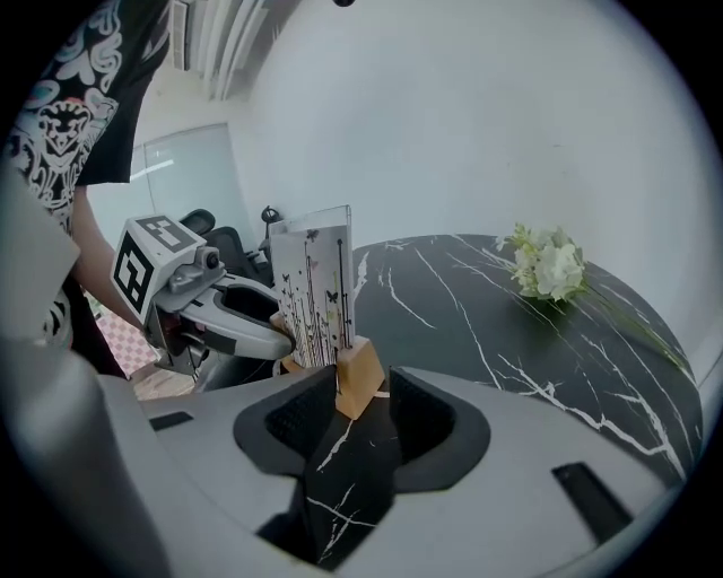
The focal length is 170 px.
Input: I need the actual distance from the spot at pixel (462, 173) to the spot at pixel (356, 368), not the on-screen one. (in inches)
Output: 25.0
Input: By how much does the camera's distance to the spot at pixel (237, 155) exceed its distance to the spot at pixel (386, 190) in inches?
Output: 33.0
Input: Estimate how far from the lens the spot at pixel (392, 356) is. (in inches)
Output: 6.4
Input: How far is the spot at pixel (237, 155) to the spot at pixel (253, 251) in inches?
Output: 49.8
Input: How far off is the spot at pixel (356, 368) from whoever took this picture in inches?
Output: 4.2
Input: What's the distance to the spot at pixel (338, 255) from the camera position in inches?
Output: 4.1
